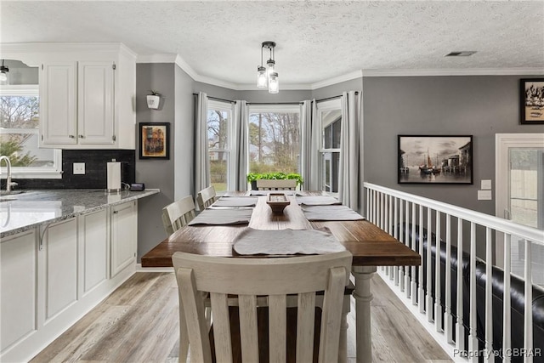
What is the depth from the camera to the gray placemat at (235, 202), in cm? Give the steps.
Opposite edges: (215, 201), (257, 201)
True span parallel to the image plane ≈ 36.3 cm
Span in the image = 257 - 215 = 42 px
Focal length ≈ 310 px
Depth = focal length · true span / span in the image = 310 · 36.3 / 42 = 267.9 cm
